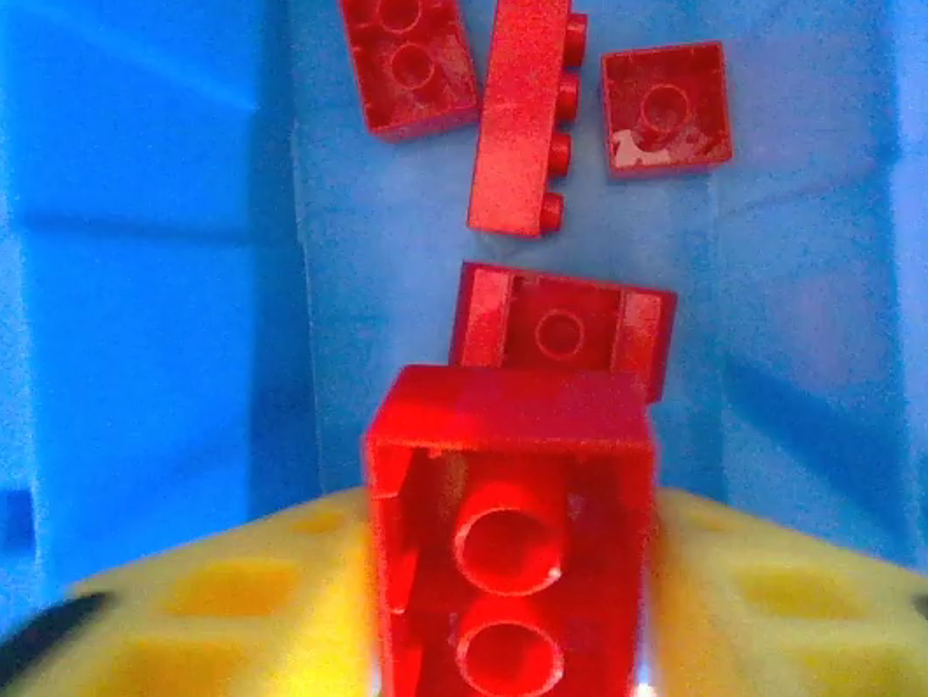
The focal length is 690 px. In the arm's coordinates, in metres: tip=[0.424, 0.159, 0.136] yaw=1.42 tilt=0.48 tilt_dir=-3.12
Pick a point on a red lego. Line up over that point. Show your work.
Red lego: at (512, 540)
Where the gripper would land: (517, 522)
Error right in the image ~ 0.000 m
Error up in the image ~ 0.001 m
Image right, in the arm's axes = (cos(yaw), sin(yaw)) = (cos(1.42), sin(1.42)) = (0.150, 0.989)
Image up, in the arm's axes = (-sin(yaw), cos(yaw)) = (-0.989, 0.150)
Move = error right * image right + error up * image up = 0.000 * (0.150, 0.989) + 0.001 * (-0.989, 0.150) = (-0.001, 0.000) m
Goal = tip + move = (0.424, 0.159) + (-0.001, 0.000) = (0.423, 0.159) m
Distance to move = sqrt((-0.001)**2 + 0.000**2) = 0.001 m
Lined up to begin with (within 0.02 m)? 0.001 < 0.02, so yes
